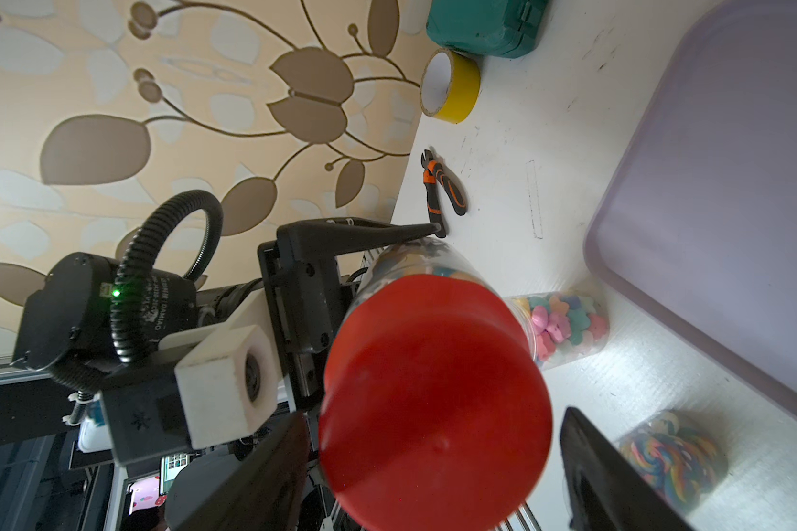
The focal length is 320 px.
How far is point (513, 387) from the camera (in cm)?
8.1
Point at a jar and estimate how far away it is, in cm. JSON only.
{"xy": [671, 449], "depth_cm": 21.6}
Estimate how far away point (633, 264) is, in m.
0.287
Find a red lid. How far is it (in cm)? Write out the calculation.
Location: (435, 423)
Edges: (322, 407), (550, 407)
Size in the image = 550 − 322 = 228 px
Real size ≈ 5.7 cm
Distance from the camera = focal length × real size / size in the image = 320 × 5.7 / 228 = 8.0 cm
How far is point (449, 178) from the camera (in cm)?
50.3
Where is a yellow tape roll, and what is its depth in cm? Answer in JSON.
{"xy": [451, 81], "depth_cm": 44.0}
